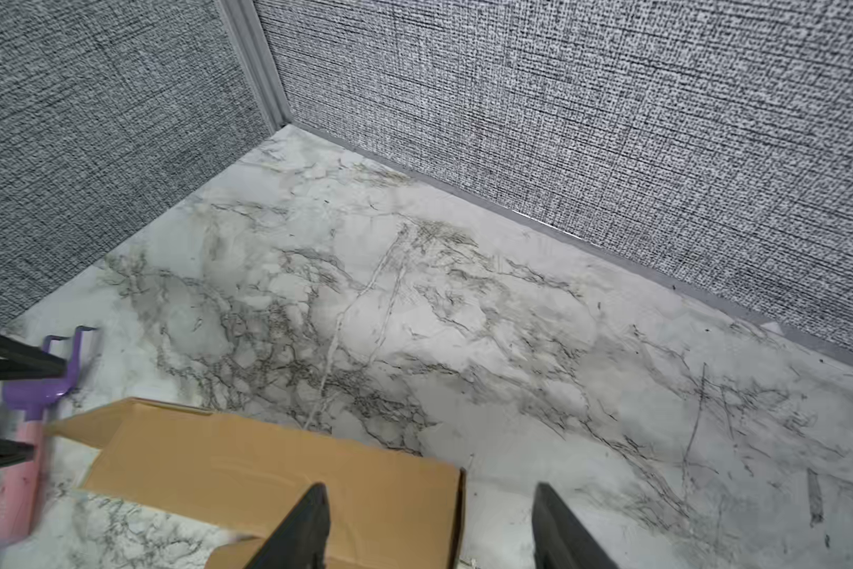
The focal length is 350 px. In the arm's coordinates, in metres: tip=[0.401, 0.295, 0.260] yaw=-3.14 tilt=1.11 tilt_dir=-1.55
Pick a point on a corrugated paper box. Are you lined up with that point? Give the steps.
Corrugated paper box: pixel (223, 469)
Where the gripper would land if it went straight down: (436, 539)
Gap right in the image ≈ -0.112 m
Gap up in the image ≈ 0.030 m
Image right, in the arm's axes = (cos(yaw), sin(yaw)) = (cos(-3.14), sin(-3.14)) = (-1.000, -0.002)
Image up, in the arm's axes = (-sin(yaw), cos(yaw)) = (0.002, -1.000)
Move = gap right · image right + gap up · image up = -0.112 · (-1.000, -0.002) + 0.030 · (0.002, -1.000) = (0.112, -0.030) m
Goal = tip + move = (0.401, 0.295) + (0.112, -0.030) = (0.513, 0.265) m
Distance to move = √(0.112² + (-0.030)²) = 0.116 m
Lined up (within 0.02 m)? 0.116 ≥ 0.02, so no
